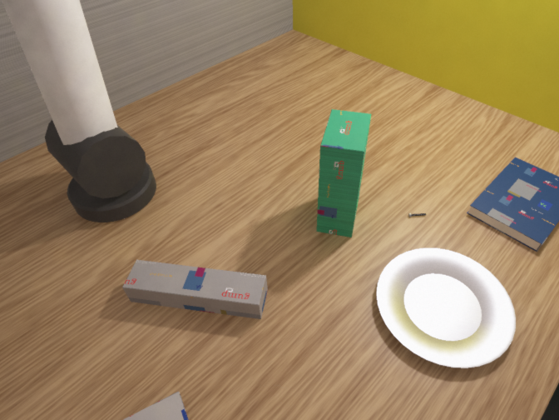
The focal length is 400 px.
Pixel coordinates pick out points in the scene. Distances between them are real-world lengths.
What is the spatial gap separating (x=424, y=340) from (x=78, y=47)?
0.576 meters

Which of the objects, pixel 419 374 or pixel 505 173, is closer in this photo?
pixel 419 374

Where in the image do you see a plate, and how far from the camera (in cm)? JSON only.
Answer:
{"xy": [446, 307], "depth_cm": 53.7}

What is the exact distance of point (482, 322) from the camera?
20.40 inches

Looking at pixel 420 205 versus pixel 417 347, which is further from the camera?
pixel 420 205

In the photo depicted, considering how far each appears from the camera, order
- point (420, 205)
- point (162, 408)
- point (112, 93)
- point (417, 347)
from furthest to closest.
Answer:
point (112, 93), point (420, 205), point (417, 347), point (162, 408)

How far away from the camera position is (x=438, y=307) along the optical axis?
0.537 m

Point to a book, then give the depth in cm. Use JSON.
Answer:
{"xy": [524, 202], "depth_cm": 64.2}

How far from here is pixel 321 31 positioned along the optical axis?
1.104m

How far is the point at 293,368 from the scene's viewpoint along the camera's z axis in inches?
19.46

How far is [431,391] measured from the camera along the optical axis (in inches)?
18.43

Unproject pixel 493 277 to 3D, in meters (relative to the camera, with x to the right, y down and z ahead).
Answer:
(0.303, 0.096, 0.553)

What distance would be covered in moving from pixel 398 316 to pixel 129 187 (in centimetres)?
46.3

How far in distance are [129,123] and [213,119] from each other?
0.594ft

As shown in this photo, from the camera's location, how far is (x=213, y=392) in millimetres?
479

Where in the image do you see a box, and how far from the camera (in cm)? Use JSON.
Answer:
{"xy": [197, 288], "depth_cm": 53.5}

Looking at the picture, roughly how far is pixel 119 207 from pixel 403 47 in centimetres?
74.0

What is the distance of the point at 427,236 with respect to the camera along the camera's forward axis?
62.8 cm

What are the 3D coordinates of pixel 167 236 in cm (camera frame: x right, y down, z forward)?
(-18.1, 4.2, 65.0)

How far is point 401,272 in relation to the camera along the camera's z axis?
0.570 m
